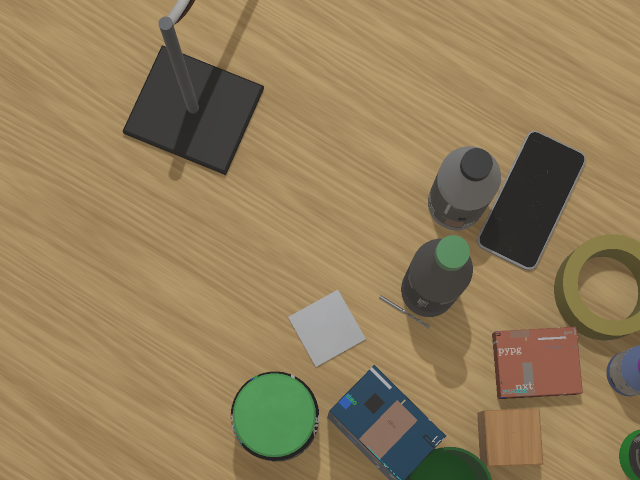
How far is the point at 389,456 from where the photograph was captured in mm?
1128

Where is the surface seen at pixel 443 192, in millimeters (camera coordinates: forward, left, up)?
(1213, -124, 47)

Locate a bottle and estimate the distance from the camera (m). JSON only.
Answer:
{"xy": [464, 187], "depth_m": 1.187}

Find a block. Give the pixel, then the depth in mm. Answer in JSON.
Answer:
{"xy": [510, 437], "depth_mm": 1228}

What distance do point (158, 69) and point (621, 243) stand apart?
0.54m

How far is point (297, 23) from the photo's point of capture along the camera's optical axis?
137.0cm

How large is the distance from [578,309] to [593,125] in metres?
0.22

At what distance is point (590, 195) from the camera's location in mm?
1334

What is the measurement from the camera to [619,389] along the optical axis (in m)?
1.27

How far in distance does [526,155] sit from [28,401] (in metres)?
0.60

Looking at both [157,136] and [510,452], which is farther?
[157,136]

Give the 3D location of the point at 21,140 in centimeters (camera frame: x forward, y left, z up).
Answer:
(134.2, 33.0, 11.0)

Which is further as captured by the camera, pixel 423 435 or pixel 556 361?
pixel 556 361

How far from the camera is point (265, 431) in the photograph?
1.17 meters

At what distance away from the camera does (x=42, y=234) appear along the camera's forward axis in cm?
132.2

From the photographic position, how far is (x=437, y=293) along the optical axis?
1163 mm

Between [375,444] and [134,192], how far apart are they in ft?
1.33

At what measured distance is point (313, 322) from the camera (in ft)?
4.27

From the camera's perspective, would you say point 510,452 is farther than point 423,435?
Yes
